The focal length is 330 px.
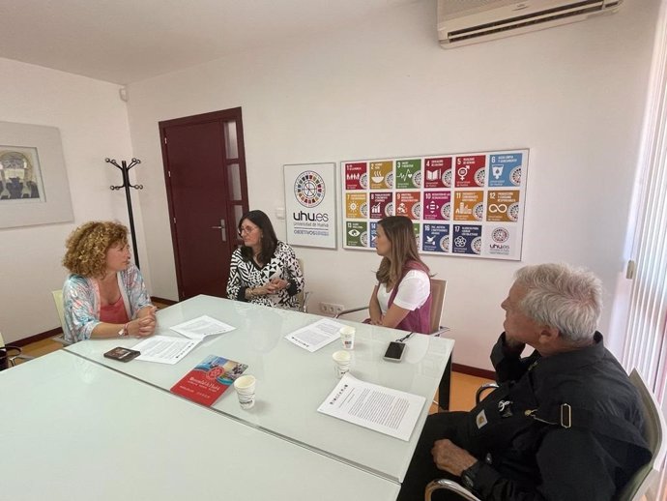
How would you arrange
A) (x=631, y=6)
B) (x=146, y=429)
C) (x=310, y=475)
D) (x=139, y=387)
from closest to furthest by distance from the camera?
(x=310, y=475) < (x=146, y=429) < (x=139, y=387) < (x=631, y=6)

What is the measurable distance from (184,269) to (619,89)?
13.7 ft

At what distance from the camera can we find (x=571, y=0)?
1798 millimetres

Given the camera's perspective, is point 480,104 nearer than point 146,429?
No

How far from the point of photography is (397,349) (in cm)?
143

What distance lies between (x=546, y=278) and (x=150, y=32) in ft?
10.5

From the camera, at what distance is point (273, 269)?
94.2 inches

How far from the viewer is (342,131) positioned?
2.74 metres

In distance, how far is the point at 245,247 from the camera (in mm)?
2459

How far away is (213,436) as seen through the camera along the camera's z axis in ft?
3.27

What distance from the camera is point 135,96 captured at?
12.5 ft

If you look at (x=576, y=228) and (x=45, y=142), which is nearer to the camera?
(x=576, y=228)

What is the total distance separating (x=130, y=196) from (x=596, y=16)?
4.54m

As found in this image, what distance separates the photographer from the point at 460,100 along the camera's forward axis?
90.8 inches

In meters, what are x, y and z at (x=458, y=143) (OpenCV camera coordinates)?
(0.90, -0.76, 2.36)

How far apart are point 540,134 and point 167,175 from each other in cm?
368

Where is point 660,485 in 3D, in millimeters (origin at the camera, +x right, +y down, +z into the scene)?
(1398, 1001, 1408)

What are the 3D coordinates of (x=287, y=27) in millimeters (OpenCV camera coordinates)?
(-360, -1749, 2588)

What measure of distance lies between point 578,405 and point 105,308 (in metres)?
2.13

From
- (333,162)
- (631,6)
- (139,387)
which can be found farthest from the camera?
(333,162)

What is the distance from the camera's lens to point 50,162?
3.29 m

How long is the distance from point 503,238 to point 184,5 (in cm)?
271

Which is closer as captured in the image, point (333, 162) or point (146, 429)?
point (146, 429)
